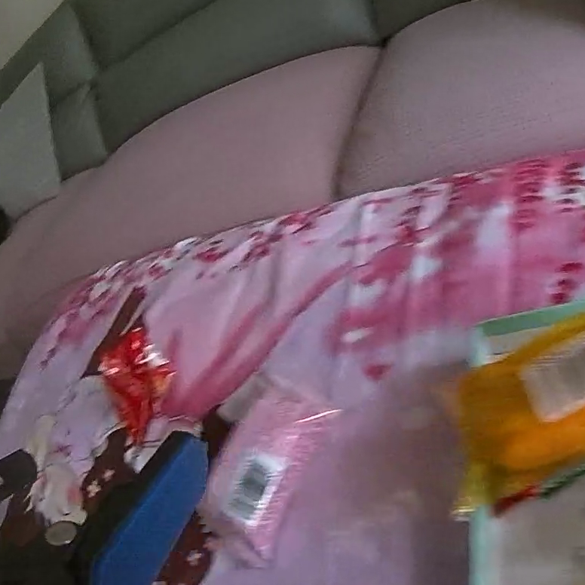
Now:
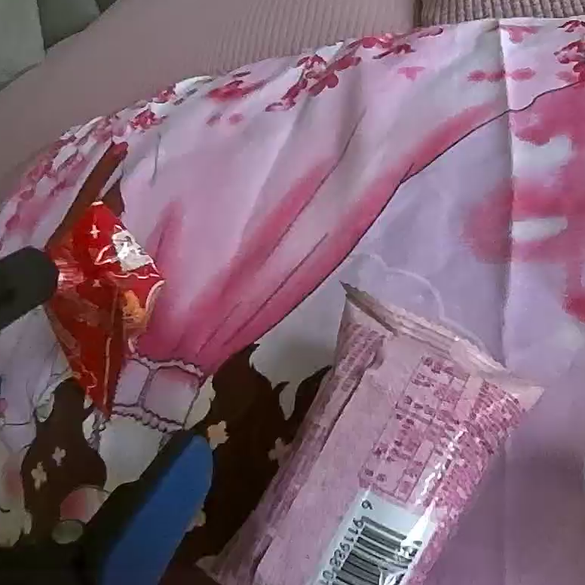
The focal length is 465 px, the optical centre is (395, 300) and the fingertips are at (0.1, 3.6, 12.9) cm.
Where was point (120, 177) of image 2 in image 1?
[143, 310]
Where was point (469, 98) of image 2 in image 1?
[338, 259]
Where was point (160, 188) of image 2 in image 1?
[170, 318]
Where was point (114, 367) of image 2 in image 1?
[146, 420]
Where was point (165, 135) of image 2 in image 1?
[170, 283]
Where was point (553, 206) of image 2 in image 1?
[367, 321]
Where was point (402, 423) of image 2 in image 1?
[267, 419]
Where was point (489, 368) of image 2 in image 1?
[315, 401]
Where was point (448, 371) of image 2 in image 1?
[293, 400]
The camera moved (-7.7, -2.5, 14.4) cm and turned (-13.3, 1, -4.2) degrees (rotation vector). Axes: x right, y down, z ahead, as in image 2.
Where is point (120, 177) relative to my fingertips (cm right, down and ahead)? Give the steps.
In image 1: (143, 310)
Lens distortion: too large to triangulate
Depth: about 23.9 cm
Right of the camera: about -16.7 cm
Down from the camera: about -7.5 cm
Offset = (right, down, depth) - fingertips = (-16.7, -7.5, 23.9) - (0.1, 3.6, 12.9) = (-16.8, -11.1, 11.0) cm
Would closing now pinch that exact spot? no
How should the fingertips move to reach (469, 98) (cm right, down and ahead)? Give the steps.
In image 1: (338, 259)
Lens distortion: large, but it has little effect on this depth
Without the rotation = (338, 259) rotated by (13.3, -1, 4.2) degrees = (334, 141)
Shift in x = 334 - 469 = -135 px
Pixels from centre = 334 - 395 = -61 px
Depth = (focal length * move right - pixels from centre * move ahead) / shift = (465 * (-7.7) - (-61) * 14.4) / (-135) = (-3580.5 - (-878.4)) / (-135) = -2702.1 / (-135) = 20.0 cm
Right of the camera: about 3.4 cm
Down from the camera: about -9.4 cm
Offset = (right, down, depth) - fingertips = (3.4, -9.4, 20.0) - (0.1, 3.6, 12.9) = (3.3, -13.0, 7.1) cm
Would closing now pinch that exact spot? no
